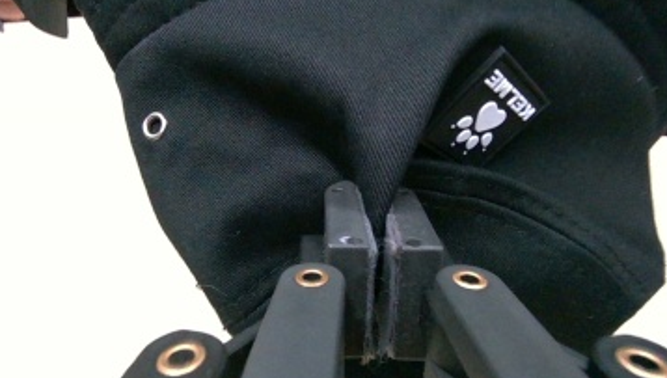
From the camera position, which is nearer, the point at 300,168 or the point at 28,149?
the point at 300,168

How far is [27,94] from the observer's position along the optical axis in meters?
0.364

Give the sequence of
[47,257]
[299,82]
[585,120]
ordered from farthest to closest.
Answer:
1. [47,257]
2. [585,120]
3. [299,82]

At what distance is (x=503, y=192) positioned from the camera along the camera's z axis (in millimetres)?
101

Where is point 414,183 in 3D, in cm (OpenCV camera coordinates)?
(2.1, -0.2, 10.6)

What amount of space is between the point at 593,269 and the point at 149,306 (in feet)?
0.624

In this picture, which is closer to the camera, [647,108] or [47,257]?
[647,108]

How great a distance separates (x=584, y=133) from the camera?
0.119 meters

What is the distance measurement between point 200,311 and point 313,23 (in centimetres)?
15.9

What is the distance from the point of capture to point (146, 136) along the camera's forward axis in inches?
4.31

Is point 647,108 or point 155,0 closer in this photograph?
point 155,0

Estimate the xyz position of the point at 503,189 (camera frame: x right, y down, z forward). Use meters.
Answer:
(0.042, 0.000, 0.100)

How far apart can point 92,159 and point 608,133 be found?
0.314m

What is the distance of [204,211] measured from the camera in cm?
9.6

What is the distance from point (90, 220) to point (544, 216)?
0.814ft

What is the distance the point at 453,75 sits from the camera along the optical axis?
0.100m

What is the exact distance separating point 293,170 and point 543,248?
0.211 feet

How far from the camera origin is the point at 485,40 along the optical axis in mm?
99

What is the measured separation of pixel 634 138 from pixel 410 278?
9.9cm

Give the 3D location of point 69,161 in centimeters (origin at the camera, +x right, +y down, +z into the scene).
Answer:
(-19.3, -2.1, 29.0)

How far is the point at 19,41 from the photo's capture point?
46.2 cm

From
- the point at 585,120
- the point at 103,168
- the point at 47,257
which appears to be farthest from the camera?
the point at 103,168

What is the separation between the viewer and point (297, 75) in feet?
0.311
